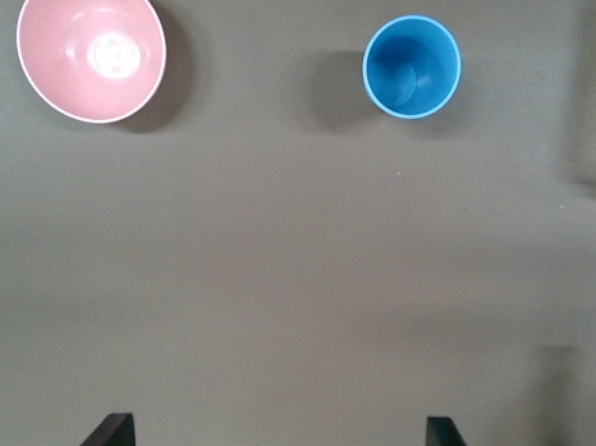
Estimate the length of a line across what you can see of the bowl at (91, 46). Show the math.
Physical size ≈ 13.5 cm
Edges: (17, 44), (165, 44)
Apparent size = 165 - 17 = 148 px
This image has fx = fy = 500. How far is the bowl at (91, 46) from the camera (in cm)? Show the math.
Depth = focal length × physical size / apparent size = 500 × 13.5 / 148 = 45.6 cm
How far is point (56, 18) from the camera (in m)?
0.47
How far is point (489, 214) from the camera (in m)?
0.55
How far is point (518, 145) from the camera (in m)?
0.54
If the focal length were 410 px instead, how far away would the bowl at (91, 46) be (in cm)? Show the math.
Depth = focal length × physical size / apparent size = 410 × 13.5 / 148 = 37.4 cm
